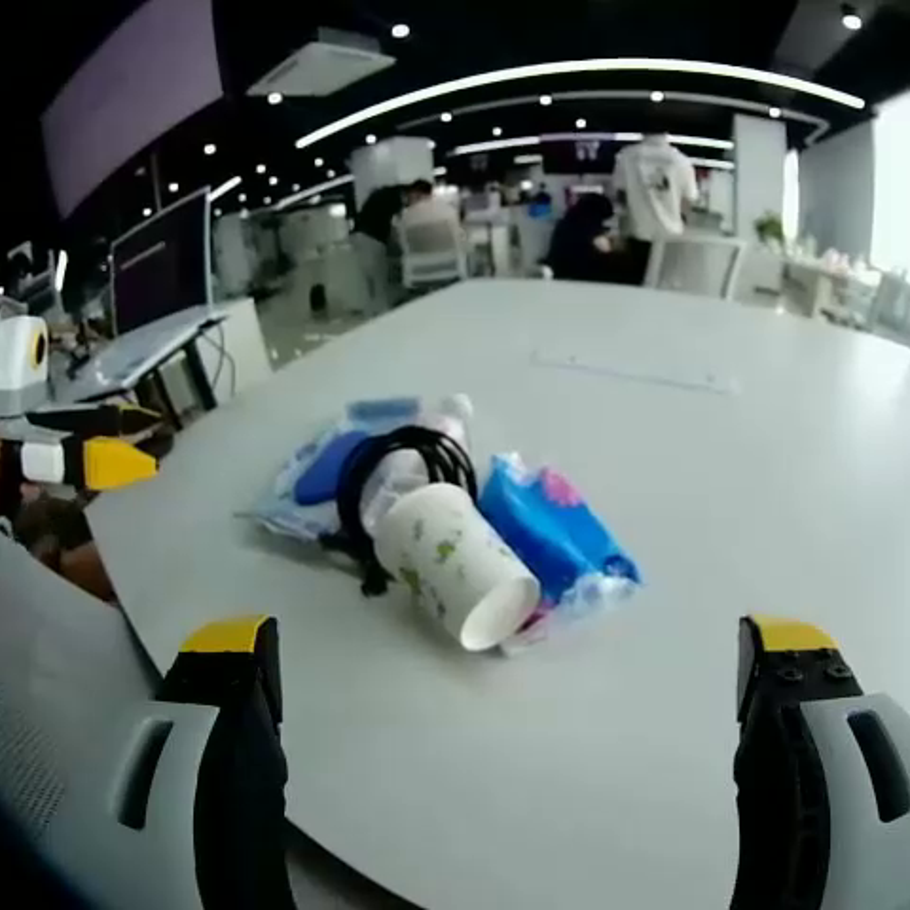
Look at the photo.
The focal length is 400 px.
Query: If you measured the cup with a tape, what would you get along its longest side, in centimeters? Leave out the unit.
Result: 10.0
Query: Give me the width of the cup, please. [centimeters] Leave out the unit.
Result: 5.6
